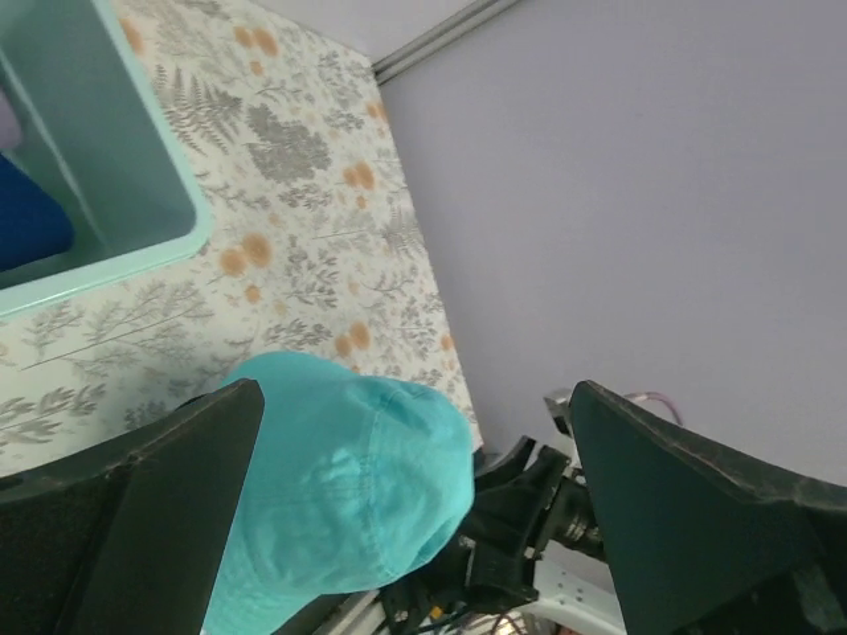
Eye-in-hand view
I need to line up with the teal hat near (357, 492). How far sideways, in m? 0.039 m left
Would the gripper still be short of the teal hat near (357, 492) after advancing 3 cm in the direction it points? Yes
